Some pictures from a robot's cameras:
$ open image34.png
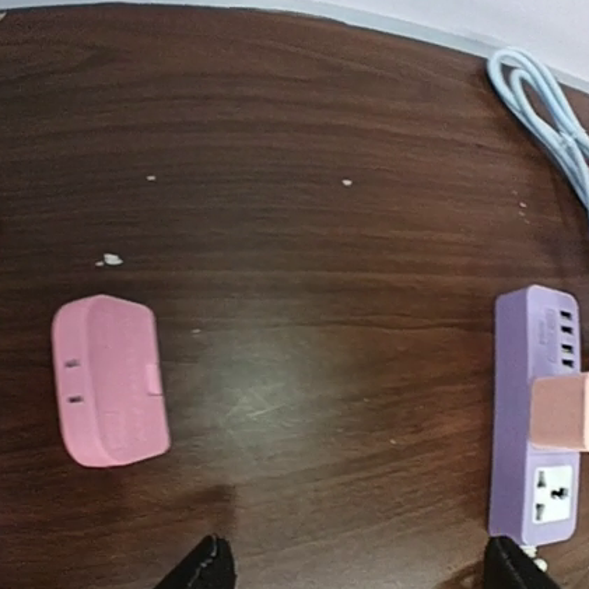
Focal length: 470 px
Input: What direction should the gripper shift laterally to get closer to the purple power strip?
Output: Right
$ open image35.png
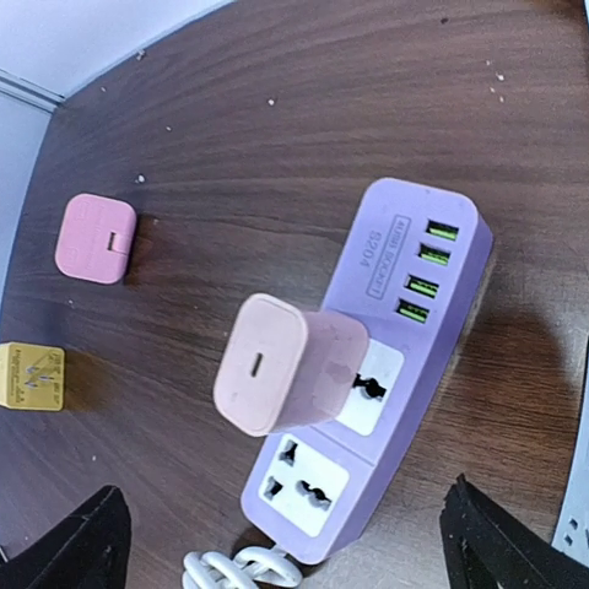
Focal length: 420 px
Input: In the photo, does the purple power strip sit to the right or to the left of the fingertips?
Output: Right
